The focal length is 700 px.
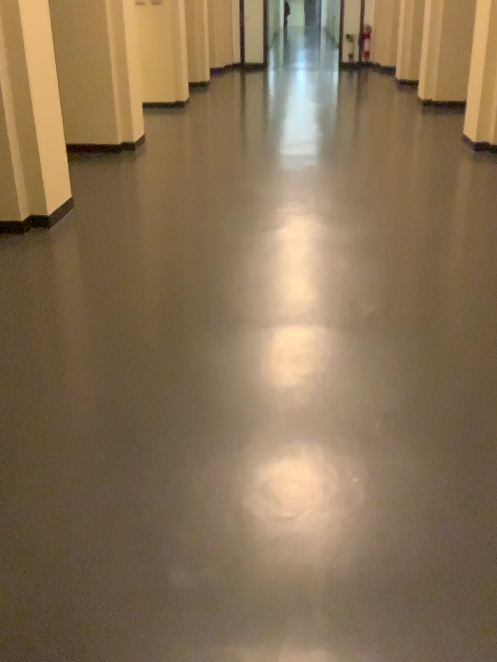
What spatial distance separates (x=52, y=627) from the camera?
5.80ft

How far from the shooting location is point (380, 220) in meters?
4.79

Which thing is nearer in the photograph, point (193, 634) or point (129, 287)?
point (193, 634)

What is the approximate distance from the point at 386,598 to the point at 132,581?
66cm

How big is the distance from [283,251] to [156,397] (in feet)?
5.88

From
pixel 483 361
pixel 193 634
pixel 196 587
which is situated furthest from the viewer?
pixel 483 361

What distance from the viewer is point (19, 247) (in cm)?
445

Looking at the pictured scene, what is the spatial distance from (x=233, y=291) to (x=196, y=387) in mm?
1016

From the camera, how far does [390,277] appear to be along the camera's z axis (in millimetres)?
3859

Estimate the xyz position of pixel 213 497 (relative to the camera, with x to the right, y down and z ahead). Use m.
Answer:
(-0.11, 0.51, 2.21)

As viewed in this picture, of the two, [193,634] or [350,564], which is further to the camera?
[350,564]

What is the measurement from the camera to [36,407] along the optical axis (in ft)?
8.82

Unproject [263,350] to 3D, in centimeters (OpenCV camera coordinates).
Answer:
(7, 9, 310)

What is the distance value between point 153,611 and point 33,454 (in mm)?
830

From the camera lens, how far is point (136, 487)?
2.25 metres

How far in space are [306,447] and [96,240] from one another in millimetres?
2574

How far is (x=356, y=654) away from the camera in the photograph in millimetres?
1692

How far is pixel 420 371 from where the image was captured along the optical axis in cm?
291

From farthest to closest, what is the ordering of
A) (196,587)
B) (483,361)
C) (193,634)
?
(483,361) > (196,587) > (193,634)

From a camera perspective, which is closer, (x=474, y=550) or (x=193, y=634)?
(x=193, y=634)

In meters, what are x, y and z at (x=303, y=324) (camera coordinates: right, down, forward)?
(0.26, -0.03, 3.34)

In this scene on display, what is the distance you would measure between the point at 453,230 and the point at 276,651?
11.3ft

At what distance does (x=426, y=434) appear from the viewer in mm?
2497
